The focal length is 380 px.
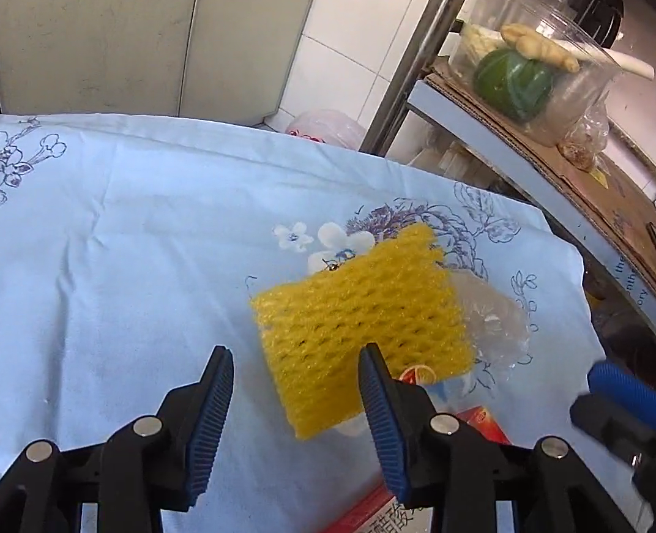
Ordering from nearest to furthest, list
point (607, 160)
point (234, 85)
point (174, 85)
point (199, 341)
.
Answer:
point (199, 341) < point (607, 160) < point (174, 85) < point (234, 85)

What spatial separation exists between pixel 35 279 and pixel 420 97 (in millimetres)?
438

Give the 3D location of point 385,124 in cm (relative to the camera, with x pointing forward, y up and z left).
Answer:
(47.6, 18.9, -7.9)

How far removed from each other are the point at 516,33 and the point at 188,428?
0.460 metres

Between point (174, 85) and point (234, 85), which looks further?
point (234, 85)

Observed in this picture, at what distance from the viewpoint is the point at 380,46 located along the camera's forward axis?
2.616 feet

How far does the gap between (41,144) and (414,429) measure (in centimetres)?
24.6

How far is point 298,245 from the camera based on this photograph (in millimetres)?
218

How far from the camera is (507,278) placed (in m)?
0.267

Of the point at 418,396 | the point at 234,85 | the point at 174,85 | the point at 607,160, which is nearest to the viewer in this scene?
the point at 418,396

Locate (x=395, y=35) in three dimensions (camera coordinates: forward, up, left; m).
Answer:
(0.761, 0.540, -0.168)

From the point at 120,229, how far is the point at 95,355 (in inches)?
2.84

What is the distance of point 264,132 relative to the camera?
0.814 ft

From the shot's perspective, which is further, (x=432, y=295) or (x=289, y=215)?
(x=289, y=215)

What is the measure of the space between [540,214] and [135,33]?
0.681 metres

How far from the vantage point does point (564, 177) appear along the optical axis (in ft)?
1.206

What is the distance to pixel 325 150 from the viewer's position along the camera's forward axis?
25.9 cm

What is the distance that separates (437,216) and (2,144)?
0.978ft

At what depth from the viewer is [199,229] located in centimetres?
19.8

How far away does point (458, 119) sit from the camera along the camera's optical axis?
41.1 cm

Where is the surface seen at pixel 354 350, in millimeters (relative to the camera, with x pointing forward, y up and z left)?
(126, -29, -9)

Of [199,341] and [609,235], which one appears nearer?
[199,341]

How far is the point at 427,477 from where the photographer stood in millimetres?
68
